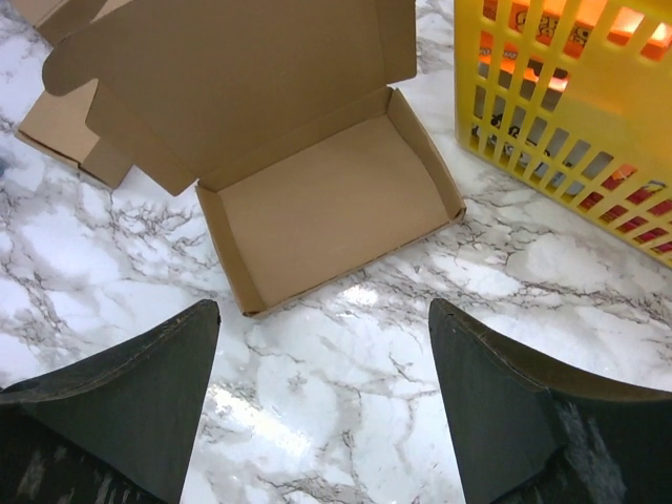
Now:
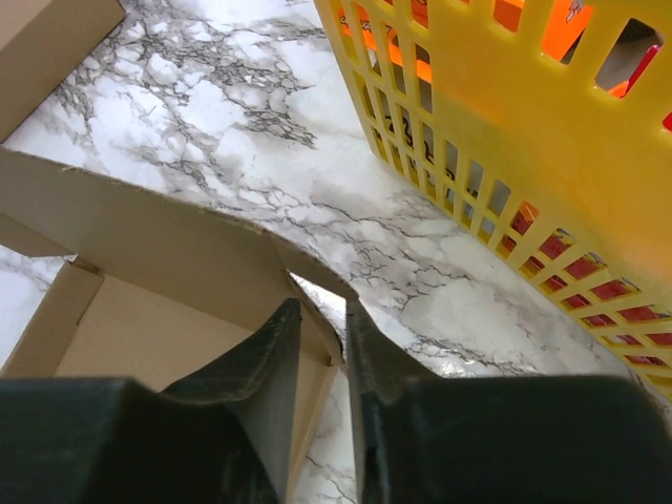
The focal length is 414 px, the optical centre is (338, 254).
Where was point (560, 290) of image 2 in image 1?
[634, 229]
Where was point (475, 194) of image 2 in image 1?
[568, 165]
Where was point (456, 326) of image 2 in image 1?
[550, 270]
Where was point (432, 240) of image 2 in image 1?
[517, 207]
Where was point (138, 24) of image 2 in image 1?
hidden
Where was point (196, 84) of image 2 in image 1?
hidden
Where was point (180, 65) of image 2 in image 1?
hidden
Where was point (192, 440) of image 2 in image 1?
on the gripper
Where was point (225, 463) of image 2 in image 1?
on the gripper
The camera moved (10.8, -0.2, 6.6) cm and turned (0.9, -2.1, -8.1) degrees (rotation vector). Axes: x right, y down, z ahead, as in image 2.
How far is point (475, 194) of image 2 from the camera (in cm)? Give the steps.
In image 1: (568, 165)
Lens distortion: small
With the camera's turn undone = (568, 165) rotated by (-0.9, 2.1, 8.1) degrees = (598, 205)
Disparity in x = 598 - 475 = 123 px
Pixels from centre = 598 - 338 = 260 px
Depth = (focal length * move right - pixels from centre * move ahead) / disparity = (414 * 10.8 - 260 * 6.6) / 123 = (4471.2 - 1716) / 123 = 2755.2 / 123 = 22.4 cm
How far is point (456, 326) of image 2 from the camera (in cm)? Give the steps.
In image 1: (550, 270)
Lens distortion: small
With the camera's turn undone = (550, 270) rotated by (-0.9, 2.1, 8.1) degrees = (565, 308)
Disparity in x = 565 - 456 = 109 px
Pixels from centre = 565 - 338 = 227 px
Depth = (focal length * move right - pixels from centre * move ahead) / disparity = (414 * 10.8 - 227 * 6.6) / 109 = (4471.2 - 1498.2) / 109 = 2973 / 109 = 27.3 cm
